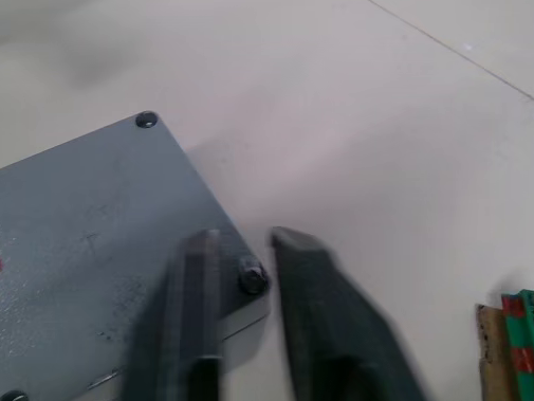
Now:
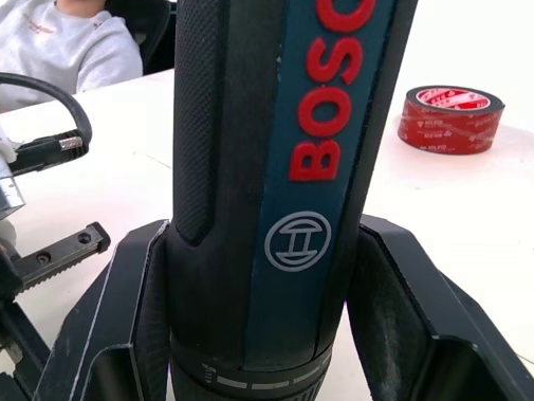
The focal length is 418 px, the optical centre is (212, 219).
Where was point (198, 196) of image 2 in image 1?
moved
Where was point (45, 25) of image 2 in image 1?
out of view
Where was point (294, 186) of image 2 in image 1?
moved
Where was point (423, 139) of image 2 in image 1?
out of view
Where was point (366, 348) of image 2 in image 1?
on the gripper
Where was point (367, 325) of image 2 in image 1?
on the gripper
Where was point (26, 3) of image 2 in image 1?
out of view
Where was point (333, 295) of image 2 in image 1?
on the gripper
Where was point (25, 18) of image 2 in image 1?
out of view
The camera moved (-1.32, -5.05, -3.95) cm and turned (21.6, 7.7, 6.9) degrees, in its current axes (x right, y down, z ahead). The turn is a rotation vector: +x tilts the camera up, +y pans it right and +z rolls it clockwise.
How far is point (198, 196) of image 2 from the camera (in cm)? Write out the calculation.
Same point in image 1: it moved, so can't triangulate
Depth by eye ≈ 6.8 cm
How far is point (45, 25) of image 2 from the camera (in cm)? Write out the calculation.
Same point in image 1: out of view, so can't triangulate
Depth by eye ≈ 101.7 cm
